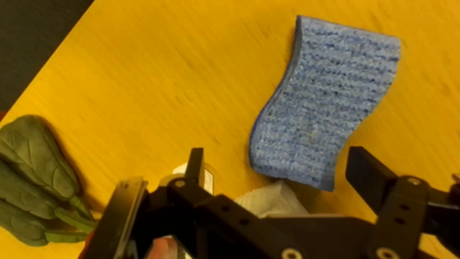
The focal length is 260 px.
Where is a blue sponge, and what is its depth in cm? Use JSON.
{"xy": [332, 88], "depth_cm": 16.8}
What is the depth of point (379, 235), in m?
0.078
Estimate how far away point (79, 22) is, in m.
0.195
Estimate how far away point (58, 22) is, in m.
0.986
